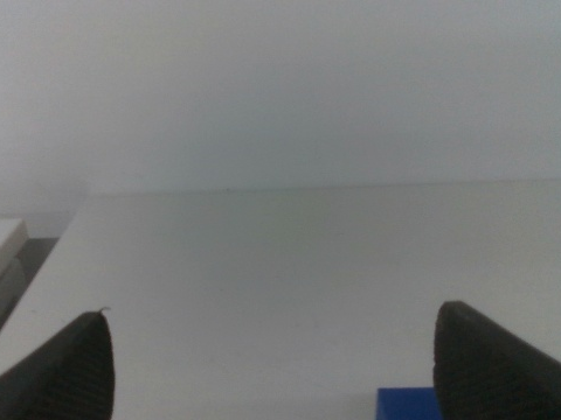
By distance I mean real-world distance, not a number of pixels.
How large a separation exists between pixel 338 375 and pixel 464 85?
37.7 cm

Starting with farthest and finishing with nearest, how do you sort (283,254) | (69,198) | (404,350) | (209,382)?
(69,198), (283,254), (404,350), (209,382)

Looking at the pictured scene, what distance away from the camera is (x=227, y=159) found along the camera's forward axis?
62.1 centimetres

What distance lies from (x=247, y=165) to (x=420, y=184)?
0.209m

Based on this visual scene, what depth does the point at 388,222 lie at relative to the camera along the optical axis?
0.564 meters

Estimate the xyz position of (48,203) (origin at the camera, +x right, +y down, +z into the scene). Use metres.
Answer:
(-0.283, -0.008, 0.636)

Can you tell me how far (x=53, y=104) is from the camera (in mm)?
581

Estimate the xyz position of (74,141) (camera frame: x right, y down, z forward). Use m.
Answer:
(-0.238, -0.079, 0.602)

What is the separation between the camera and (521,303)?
437 mm

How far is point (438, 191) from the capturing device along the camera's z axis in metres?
0.629

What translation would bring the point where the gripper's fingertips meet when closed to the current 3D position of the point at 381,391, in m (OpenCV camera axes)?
(0.055, 0.066, 0.166)

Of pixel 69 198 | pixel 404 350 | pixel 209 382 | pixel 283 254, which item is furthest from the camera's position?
pixel 69 198

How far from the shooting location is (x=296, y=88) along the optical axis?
587 millimetres

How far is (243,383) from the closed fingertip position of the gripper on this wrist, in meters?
0.256

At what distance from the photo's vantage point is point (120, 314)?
42.7cm

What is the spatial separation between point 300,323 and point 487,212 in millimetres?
277

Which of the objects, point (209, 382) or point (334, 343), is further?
point (334, 343)

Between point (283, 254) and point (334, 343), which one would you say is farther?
point (283, 254)

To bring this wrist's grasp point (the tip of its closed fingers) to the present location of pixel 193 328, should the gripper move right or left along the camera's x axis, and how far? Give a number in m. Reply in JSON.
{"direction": "left", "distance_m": 0.066}

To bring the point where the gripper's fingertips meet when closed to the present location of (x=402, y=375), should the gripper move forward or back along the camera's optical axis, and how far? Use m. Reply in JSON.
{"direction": "forward", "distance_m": 0.247}

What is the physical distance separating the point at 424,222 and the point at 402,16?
0.216 m

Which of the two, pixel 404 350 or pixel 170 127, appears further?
pixel 170 127

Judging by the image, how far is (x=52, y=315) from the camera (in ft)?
1.397

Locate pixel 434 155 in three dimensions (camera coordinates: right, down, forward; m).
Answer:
(0.180, -0.064, 0.634)

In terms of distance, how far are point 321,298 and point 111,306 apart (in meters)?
0.176

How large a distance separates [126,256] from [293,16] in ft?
0.981

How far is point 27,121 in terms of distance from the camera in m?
0.589
